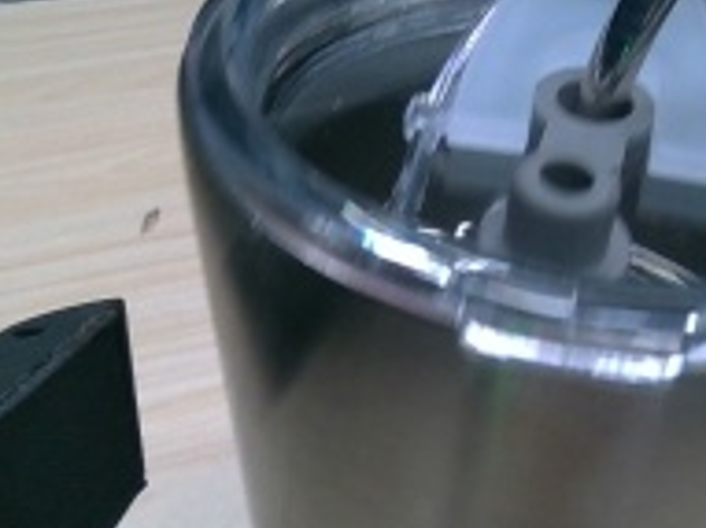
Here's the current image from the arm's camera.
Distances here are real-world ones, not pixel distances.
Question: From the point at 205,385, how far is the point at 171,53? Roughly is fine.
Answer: 0.23 metres.

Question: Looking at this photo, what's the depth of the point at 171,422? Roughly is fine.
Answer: 0.25 metres.

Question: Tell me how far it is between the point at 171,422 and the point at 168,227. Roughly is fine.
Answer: 0.10 metres.

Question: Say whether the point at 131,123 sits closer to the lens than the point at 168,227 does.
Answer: No.

